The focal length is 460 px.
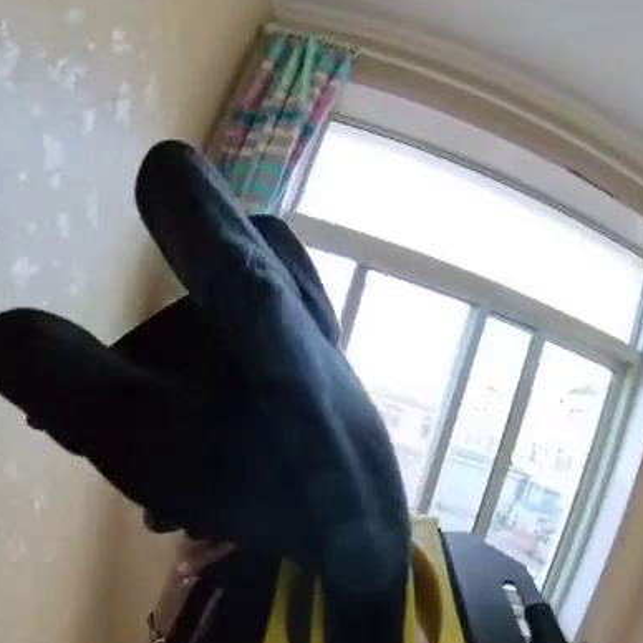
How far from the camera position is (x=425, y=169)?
1996 millimetres

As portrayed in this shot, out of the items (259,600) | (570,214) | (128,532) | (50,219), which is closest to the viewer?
(259,600)

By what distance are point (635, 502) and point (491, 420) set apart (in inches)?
28.83

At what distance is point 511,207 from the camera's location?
2.000m

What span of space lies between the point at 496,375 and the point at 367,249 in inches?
28.40

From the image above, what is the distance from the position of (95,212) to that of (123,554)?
3.716 feet

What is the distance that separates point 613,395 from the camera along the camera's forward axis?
1.871m

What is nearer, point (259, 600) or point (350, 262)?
point (259, 600)

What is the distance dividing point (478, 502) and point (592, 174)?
1441mm

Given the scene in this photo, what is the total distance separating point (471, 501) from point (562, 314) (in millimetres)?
908

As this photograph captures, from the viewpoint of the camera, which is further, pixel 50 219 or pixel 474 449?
pixel 474 449

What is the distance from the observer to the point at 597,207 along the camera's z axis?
6.198 ft

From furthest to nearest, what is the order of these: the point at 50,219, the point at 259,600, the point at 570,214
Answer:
the point at 570,214 → the point at 50,219 → the point at 259,600

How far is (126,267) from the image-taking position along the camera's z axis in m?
1.239

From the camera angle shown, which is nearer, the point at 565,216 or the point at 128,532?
the point at 128,532

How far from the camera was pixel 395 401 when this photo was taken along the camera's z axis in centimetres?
178.2

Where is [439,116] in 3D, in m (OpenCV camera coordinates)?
(0.422, -0.822, 1.790)

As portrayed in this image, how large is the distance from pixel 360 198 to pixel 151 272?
0.899 metres

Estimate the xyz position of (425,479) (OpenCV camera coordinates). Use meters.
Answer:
(0.404, 0.595, 1.701)

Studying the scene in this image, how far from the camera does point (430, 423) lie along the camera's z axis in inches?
70.02

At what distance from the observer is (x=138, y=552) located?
142.4cm

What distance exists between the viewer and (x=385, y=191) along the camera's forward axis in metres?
1.962

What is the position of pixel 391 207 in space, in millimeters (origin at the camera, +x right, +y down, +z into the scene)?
(273, -472, 1948)
